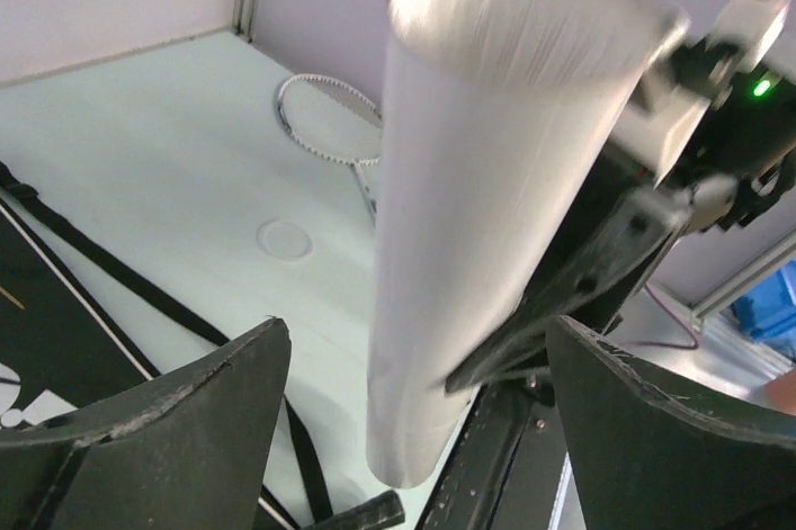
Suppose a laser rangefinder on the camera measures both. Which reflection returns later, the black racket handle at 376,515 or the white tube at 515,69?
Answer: the black racket handle
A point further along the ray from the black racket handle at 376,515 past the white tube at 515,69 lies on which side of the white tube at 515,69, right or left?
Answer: right
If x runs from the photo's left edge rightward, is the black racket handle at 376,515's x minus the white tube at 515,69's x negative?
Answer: yes
